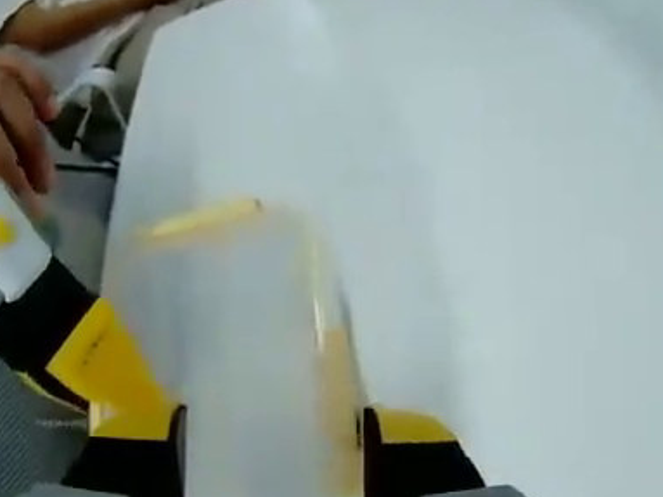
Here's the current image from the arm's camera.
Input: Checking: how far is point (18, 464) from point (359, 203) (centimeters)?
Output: 30.4 centimeters.
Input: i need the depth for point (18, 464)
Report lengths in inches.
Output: 6.0 inches.
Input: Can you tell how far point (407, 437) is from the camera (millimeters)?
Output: 87 millimeters.
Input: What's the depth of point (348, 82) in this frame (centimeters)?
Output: 26.7 centimeters.
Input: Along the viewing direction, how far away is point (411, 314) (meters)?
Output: 0.193 meters.
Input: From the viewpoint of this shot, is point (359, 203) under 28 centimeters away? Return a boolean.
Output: True
